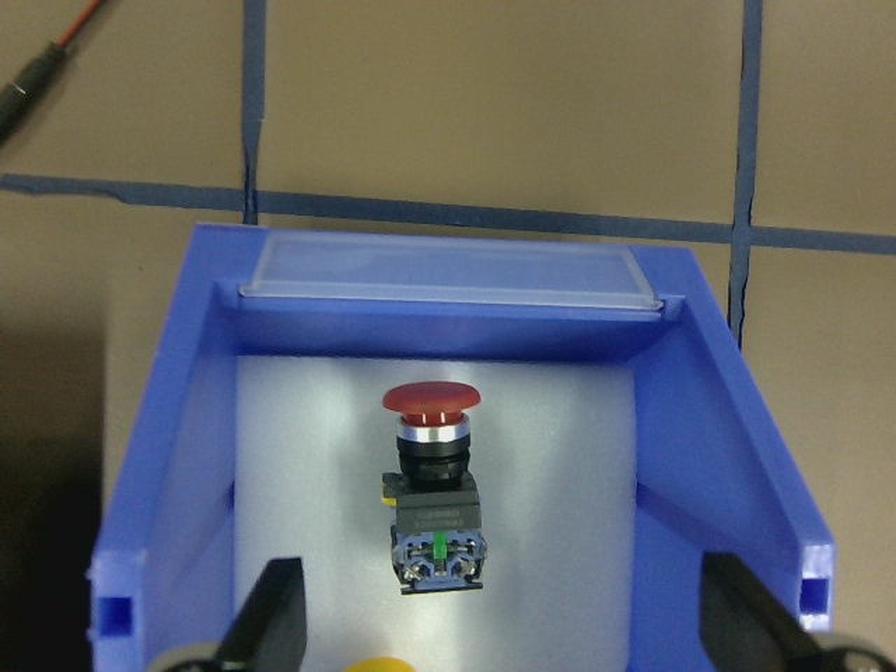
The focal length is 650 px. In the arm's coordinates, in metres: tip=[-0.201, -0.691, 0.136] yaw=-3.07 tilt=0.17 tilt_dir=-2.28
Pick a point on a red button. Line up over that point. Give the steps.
Red button: at (434, 402)
Where the gripper would land: (455, 491)
Error right in the image ≈ -0.007 m
Error up in the image ≈ 0.034 m
Image right, in the arm's axes = (cos(yaw), sin(yaw)) = (cos(-3.07), sin(-3.07)) = (-0.997, -0.072)
Image up, in the arm's axes = (-sin(yaw), cos(yaw)) = (0.072, -0.997)
Move = error right * image right + error up * image up = -0.007 * (-0.997, -0.072) + 0.034 * (0.072, -0.997) = (0.009, -0.033) m
Target = tip + move = (-0.201, -0.691) + (0.009, -0.033) = (-0.192, -0.724) m
Distance to move = sqrt(0.009^2 + (-0.033)^2) = 0.034 m
Lined up before the move (within 0.02 m)? 0.034 >= 0.02, so no
